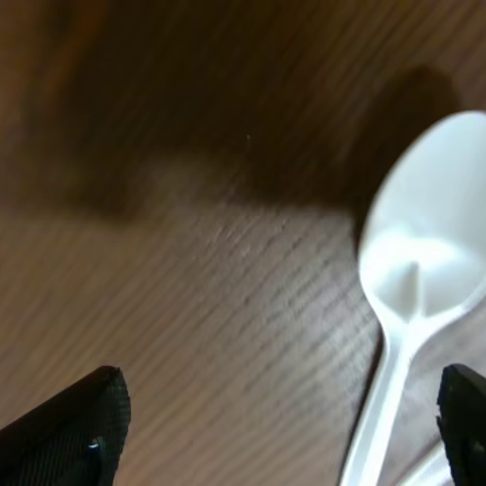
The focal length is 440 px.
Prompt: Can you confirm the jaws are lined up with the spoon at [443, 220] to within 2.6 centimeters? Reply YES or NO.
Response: NO

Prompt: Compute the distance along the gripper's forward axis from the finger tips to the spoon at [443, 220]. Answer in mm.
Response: Something like 42 millimeters.

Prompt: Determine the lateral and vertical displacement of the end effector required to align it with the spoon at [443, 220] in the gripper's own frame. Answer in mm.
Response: It's 47 millimeters right and 25 millimeters up.

